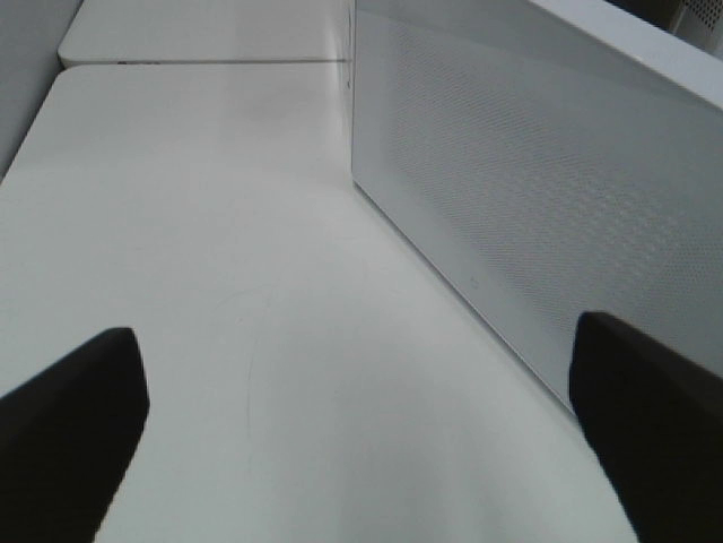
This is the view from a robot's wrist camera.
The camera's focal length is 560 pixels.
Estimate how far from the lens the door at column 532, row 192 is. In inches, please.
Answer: It's roughly 13.6 inches from the lens.
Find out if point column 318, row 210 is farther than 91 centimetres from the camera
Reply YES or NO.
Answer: NO
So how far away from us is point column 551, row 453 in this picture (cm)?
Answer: 38.6 centimetres from the camera.
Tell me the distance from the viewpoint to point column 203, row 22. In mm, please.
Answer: It's roughly 777 millimetres from the lens.
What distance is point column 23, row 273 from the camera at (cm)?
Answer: Somewhere near 48.2 centimetres.
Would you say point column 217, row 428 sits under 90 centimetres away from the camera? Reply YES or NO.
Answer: YES
